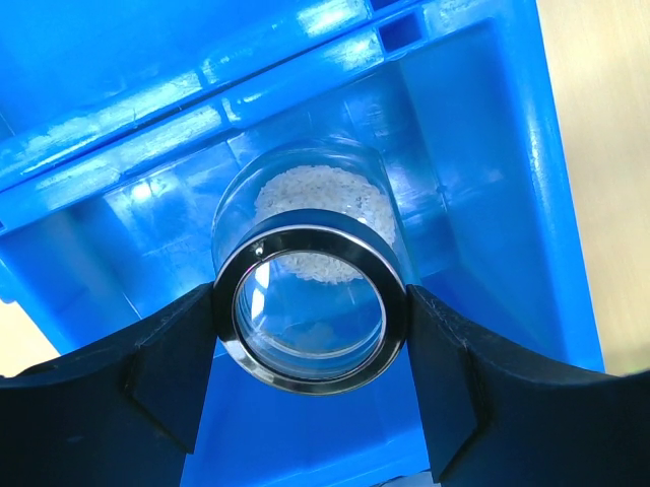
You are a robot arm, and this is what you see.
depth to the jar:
14.1 centimeters
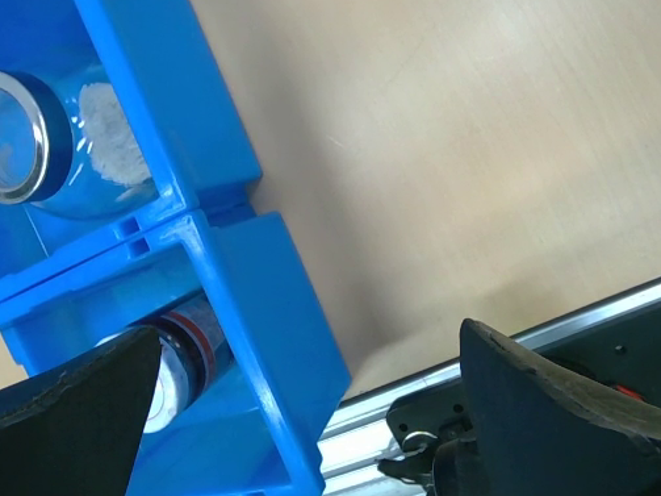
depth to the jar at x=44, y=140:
25.9 centimeters
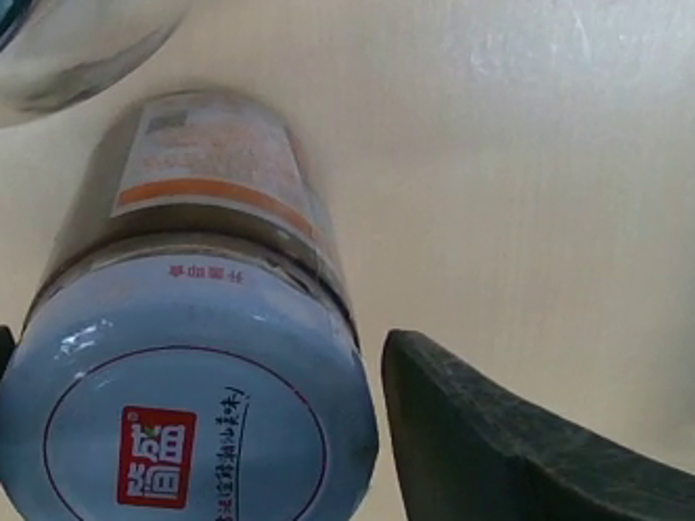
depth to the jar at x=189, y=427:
12.5 centimeters
